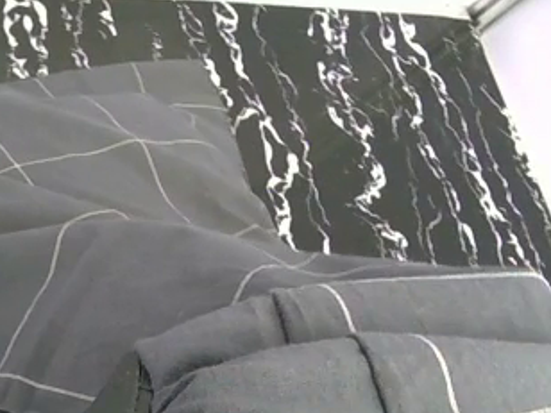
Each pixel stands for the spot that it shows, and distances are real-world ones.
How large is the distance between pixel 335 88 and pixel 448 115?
16.0 cm

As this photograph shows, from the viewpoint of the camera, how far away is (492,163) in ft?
2.857

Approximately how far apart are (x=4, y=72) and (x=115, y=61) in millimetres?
105

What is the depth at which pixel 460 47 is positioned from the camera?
3.053 feet

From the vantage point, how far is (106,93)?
601 mm

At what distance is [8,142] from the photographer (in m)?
0.505

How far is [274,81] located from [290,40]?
6.4 centimetres

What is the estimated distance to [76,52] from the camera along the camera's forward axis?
61.7 cm

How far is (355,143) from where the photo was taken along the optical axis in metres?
0.760

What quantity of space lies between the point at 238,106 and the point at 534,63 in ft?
1.486

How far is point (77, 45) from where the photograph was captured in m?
0.621

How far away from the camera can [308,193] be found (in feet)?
2.285

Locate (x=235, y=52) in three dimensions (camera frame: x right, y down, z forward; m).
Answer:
(-0.042, -0.153, 0.721)

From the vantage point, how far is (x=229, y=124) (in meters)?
0.672

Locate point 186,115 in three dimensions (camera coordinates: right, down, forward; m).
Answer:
(-0.081, -0.082, 0.636)

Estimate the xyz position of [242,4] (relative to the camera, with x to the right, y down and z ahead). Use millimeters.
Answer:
(-37, -209, 755)

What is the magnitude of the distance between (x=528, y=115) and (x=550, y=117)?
2.5cm

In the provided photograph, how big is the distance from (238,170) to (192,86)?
94 mm
